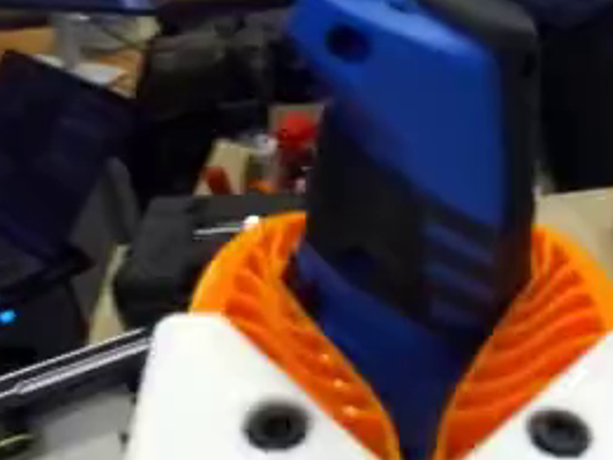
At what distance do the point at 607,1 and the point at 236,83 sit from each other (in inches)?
85.67

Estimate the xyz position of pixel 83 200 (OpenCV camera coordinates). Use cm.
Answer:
(-26.5, -3.6, 106.1)

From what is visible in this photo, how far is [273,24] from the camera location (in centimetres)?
390.1

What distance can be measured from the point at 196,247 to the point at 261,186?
477 millimetres

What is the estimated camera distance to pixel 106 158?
1.07 m

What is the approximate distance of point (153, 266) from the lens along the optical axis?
913 mm

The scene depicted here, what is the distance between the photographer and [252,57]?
3.57m

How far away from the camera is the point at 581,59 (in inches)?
56.97

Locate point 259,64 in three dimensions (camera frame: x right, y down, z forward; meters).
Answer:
(-0.189, -0.686, 3.562)

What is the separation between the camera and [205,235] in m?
0.95

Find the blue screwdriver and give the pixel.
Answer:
(416, 191)

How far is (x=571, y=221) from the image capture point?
1009mm

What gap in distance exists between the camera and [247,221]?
958 mm
